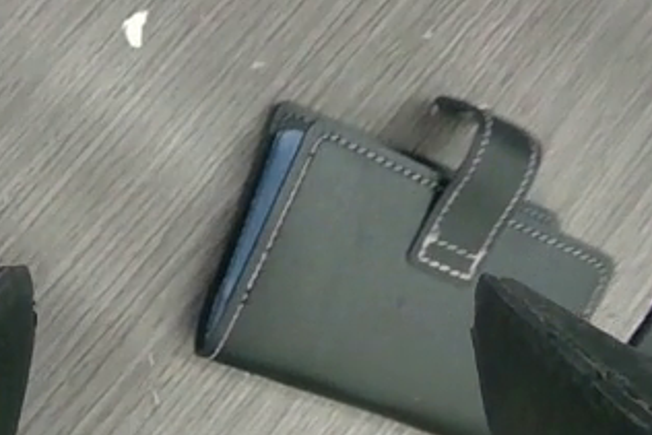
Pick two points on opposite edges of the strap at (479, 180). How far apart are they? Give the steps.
True size ≈ 4.7 cm
Endpoints: (464, 279), (490, 114)
Size in the image = √((490 − 464)² + (279 − 114)²) = 167 px
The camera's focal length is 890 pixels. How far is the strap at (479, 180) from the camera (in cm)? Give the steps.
Distance from the camera = focal length × true size ÷ size in the image = 890 × 4.7 ÷ 167 = 25.0 cm
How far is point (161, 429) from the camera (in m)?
0.255
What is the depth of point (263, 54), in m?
0.265
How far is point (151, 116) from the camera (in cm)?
25.5
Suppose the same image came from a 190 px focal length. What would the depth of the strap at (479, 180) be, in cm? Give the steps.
Distance from the camera = focal length × true size ÷ size in the image = 190 × 4.7 ÷ 167 = 5.3 cm
